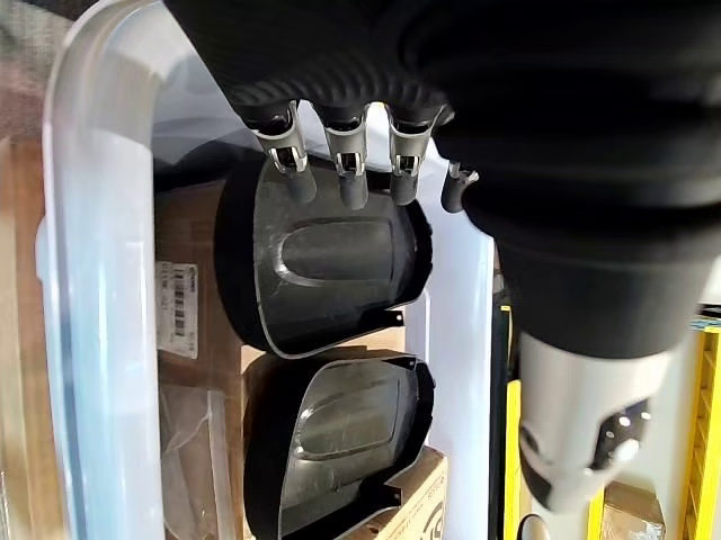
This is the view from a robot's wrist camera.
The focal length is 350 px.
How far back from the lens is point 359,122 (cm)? 13.7
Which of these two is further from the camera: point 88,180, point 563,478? point 88,180
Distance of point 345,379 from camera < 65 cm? Yes.
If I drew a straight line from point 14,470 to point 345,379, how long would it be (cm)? 31.3
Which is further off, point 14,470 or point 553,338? point 14,470
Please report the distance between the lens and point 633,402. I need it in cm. 6.0
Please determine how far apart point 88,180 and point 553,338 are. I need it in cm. 13.8
